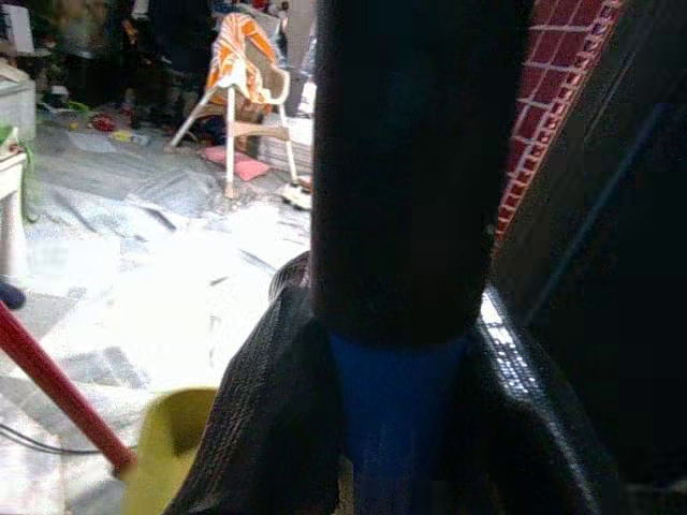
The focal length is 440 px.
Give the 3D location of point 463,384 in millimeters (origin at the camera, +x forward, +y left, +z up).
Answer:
(63, -17, -20)

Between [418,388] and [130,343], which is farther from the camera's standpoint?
[130,343]

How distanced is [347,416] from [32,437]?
108.1 centimetres

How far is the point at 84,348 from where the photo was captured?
3.617ft

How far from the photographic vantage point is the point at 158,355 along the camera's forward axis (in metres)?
1.157

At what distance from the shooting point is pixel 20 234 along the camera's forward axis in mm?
1170

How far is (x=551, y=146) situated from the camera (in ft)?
1.852

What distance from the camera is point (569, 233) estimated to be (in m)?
0.621

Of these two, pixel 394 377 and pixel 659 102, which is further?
pixel 659 102

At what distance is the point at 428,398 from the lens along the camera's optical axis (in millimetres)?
63

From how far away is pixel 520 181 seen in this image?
0.603 metres

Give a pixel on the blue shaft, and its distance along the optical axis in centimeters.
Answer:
[393, 417], 6.3 centimeters

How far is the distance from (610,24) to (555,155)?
0.155 metres

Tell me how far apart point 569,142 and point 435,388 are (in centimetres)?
59.1

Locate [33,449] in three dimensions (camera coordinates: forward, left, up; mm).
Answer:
(855, 609, -390)

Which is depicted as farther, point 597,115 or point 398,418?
point 597,115

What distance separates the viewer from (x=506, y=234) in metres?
0.624
